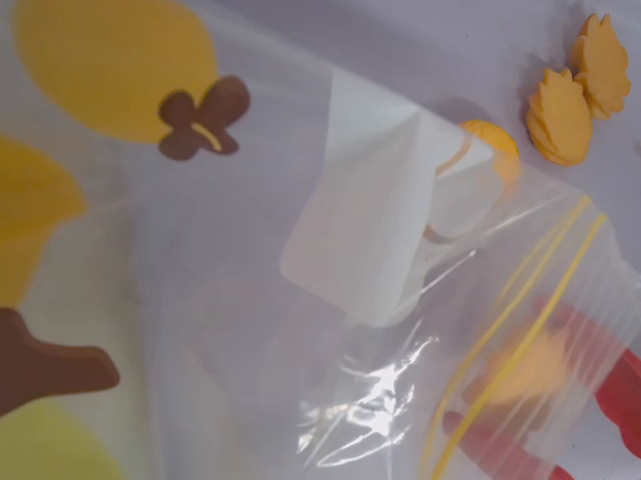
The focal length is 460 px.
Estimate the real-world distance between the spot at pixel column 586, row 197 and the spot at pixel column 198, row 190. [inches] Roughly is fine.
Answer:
8 inches.
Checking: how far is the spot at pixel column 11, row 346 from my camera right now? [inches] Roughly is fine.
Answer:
5 inches.
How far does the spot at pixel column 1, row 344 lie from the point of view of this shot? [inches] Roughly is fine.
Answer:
5 inches.
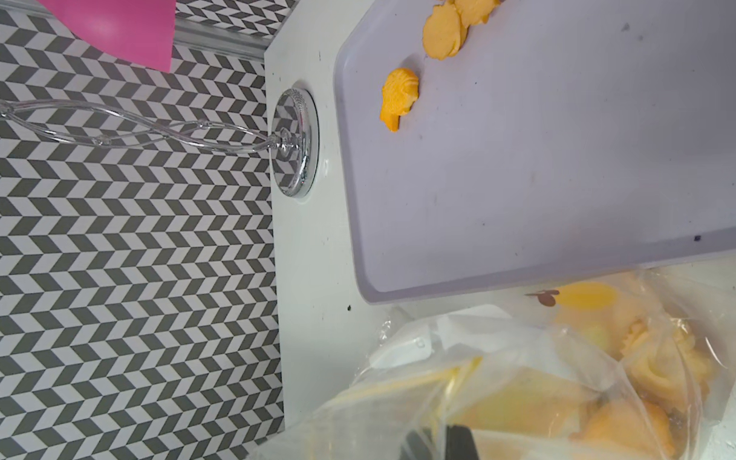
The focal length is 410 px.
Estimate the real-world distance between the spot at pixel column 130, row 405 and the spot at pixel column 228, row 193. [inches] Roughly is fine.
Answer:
14 inches.
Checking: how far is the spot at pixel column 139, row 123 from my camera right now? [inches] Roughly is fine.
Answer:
27 inches.
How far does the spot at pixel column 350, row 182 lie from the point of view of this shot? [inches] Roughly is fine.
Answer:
17 inches.
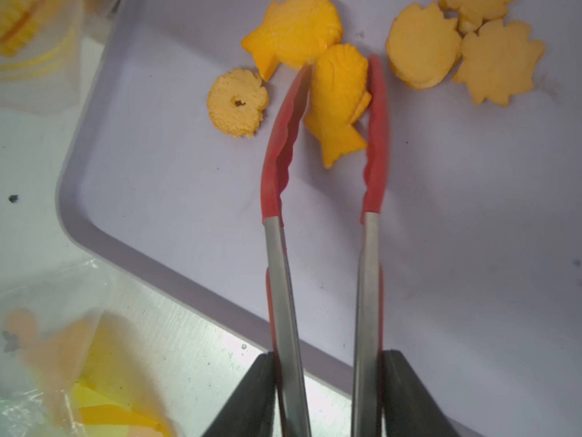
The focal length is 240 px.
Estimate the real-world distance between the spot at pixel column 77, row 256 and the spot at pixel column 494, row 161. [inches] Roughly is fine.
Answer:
11 inches.
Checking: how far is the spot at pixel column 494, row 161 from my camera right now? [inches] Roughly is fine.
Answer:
5 inches.
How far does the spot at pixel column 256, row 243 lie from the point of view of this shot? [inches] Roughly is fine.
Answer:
6 inches.
